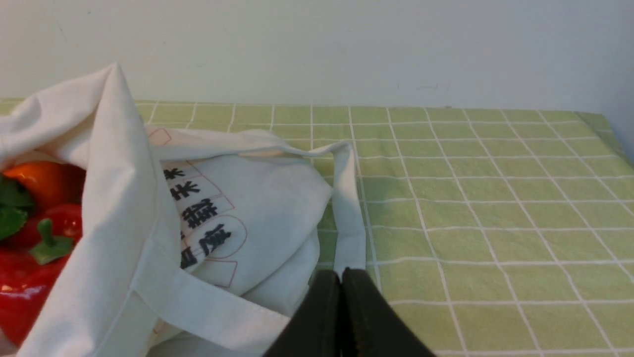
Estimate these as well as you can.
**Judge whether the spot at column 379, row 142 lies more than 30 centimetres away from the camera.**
yes

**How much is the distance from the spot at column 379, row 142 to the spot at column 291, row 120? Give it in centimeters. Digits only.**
10.1

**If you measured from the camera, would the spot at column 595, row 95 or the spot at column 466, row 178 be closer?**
spot at column 466, row 178

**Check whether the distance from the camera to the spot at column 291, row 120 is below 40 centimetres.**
no

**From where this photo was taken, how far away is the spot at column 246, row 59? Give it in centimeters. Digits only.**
48.6

